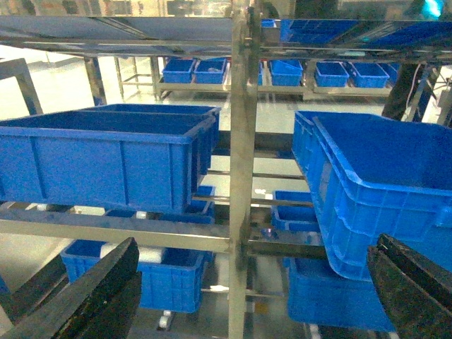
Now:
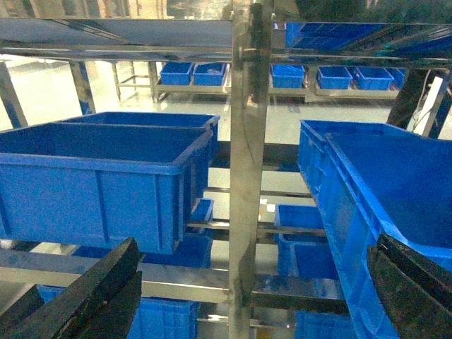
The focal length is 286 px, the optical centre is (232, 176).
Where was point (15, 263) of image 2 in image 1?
[52, 220]
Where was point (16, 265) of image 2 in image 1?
[53, 222]
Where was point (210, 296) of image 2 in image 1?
[213, 244]
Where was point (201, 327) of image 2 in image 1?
[205, 296]
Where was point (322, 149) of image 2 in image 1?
[311, 131]
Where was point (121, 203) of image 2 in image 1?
[140, 169]
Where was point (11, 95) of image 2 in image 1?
[30, 89]
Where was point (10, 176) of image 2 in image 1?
[48, 148]
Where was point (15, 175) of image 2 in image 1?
[52, 147]
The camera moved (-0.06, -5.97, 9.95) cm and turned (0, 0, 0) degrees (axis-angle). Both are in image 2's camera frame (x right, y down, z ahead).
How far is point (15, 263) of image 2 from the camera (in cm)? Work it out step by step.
Same point in image 1: (52, 220)
Lens distortion: small
Corrected for the turn = (52, 220) rotated by (0, 0, 0) degrees = (52, 220)
Disparity in y = 220 − 263 = -43 px
Pixels from centre = 220 − 176 = 44 px
Depth = (focal length × move down − pixels from centre × move ahead) ÷ disparity = (286 × (-5.97) − 44 × 9.95) ÷ (-43) = (-1707.42 − 437.8) ÷ (-43) = -2145.22 ÷ (-43) = 49.9 cm
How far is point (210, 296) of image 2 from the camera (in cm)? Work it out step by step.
Same point in image 1: (213, 244)
Lens distortion: small
Corrected for the turn = (213, 244) rotated by (0, 0, 0) degrees = (213, 244)
Disparity in y = 244 − 296 = -52 px
Pixels from centre = 244 − 176 = 68 px
Depth = (focal length × move down − pixels from centre × move ahead) ÷ disparity = (286 × (-5.97) − 68 × 9.95) ÷ (-52) = (-1707.42 − 676.6) ÷ (-52) = -2384.02 ÷ (-52) = 45.8 cm
